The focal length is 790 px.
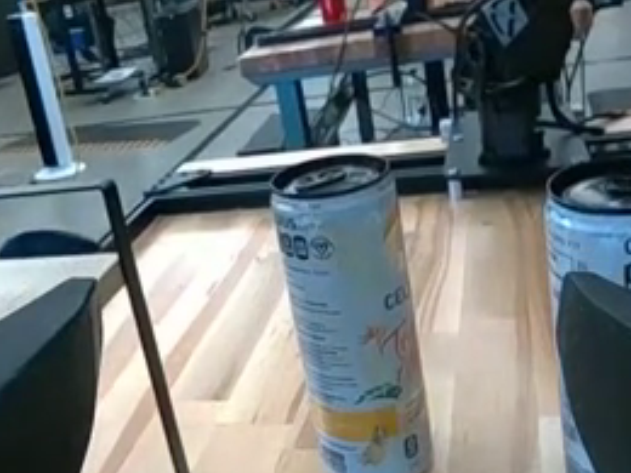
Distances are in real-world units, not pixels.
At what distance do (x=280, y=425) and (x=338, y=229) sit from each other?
0.166 meters

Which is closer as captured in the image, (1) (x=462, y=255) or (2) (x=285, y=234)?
(2) (x=285, y=234)

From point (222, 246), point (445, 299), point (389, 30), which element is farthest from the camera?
point (389, 30)

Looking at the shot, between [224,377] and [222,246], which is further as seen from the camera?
[222,246]

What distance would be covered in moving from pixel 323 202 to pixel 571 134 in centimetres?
50.1

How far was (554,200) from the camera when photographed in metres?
0.287

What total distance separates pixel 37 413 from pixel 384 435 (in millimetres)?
314

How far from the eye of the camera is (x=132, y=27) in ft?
17.523

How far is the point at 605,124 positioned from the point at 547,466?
0.532 m

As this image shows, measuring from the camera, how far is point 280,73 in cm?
173.8

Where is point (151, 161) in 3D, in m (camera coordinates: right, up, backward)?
(-0.850, 0.390, -4.003)

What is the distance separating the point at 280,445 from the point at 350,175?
17.1cm

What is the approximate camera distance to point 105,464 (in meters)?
0.451

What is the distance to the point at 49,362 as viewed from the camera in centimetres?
8.5

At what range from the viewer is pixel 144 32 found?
5331 mm

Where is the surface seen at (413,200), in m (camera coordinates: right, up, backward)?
(0.091, 0.035, -0.753)

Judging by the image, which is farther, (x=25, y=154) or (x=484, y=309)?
(x=25, y=154)

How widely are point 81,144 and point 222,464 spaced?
4.396 meters

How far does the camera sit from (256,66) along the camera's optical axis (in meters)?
1.739

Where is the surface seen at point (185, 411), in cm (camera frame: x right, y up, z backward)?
(-8.1, -10.7, -48.9)

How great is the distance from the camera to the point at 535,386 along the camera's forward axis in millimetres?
455

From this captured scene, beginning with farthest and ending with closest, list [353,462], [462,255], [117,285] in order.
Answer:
[462,255] > [353,462] > [117,285]

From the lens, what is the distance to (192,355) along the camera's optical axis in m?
0.552
